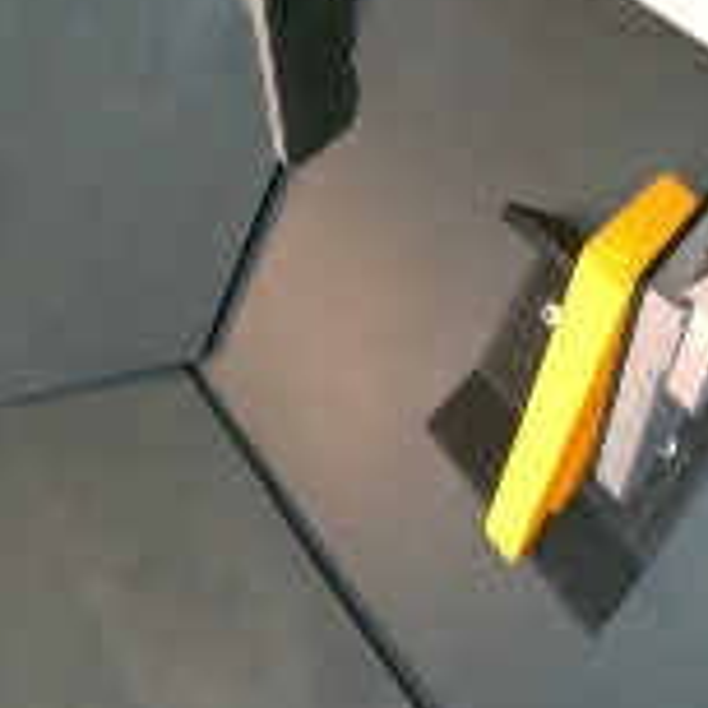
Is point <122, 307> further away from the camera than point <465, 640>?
Yes
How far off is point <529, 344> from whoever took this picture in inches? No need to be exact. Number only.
15
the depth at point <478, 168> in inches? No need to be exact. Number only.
16
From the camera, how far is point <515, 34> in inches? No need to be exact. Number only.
15
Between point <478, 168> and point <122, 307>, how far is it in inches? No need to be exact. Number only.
10
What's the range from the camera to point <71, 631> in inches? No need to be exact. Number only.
18
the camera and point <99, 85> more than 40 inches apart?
No
